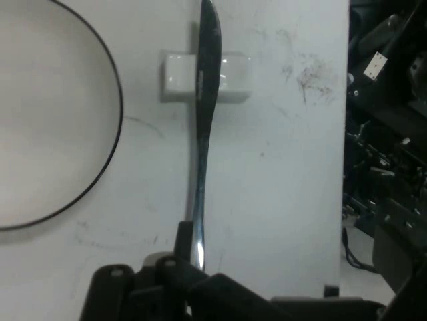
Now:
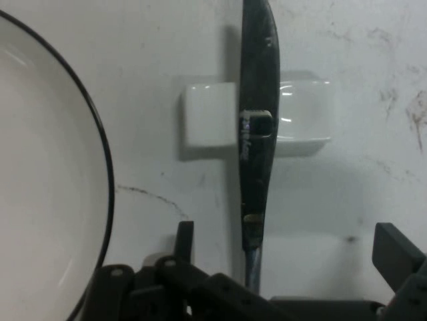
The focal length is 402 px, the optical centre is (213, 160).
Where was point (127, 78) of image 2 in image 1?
[129, 50]
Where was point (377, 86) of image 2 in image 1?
[281, 63]
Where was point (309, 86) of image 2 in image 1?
[238, 59]
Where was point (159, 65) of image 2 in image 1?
[149, 43]
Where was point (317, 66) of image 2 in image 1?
[245, 49]
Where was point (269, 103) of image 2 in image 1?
[214, 67]
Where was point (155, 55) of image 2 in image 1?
[147, 37]
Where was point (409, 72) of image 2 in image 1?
[300, 56]
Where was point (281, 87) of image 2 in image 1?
[222, 58]
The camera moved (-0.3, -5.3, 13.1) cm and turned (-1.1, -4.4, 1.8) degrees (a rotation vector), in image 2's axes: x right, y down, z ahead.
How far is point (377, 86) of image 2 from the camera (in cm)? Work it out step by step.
Match in image 1: (281, 63)
Lens distortion: small
Without the rotation = (281, 63) rotated by (1.1, 4.4, -1.8) degrees = (310, 51)
Parallax in x = 310 - 377 = -67 px
Pixels from centre = 310 - 213 = 97 px
Depth = (focal length · move right - pixels from centre · move ahead) / parallax = (402 · (-0.3) - 97 · 13.1) / (-67) = (-120.6 - 1270.7) / (-67) = -1391.3 / (-67) = 20.8 cm
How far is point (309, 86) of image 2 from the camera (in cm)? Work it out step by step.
Match in image 1: (238, 59)
Lens distortion: small
Without the rotation = (238, 59) rotated by (1.1, 4.4, -1.8) degrees = (266, 49)
Parallax in x = 266 - 309 = -43 px
Pixels from centre = 266 - 213 = 53 px
Depth = (focal length · move right - pixels from centre · move ahead) / parallax = (402 · (-0.3) - 53 · 13.1) / (-43) = (-120.6 - 694.3) / (-43) = -814.9 / (-43) = 19.0 cm
